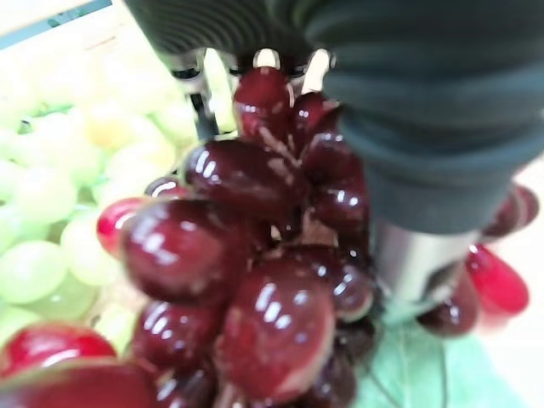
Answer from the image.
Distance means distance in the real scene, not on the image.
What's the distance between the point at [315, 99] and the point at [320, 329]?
0.09 m.
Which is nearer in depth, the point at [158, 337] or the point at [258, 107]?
The point at [158, 337].
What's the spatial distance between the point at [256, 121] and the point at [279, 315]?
0.08 m.
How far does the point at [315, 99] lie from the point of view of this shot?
0.11 m.
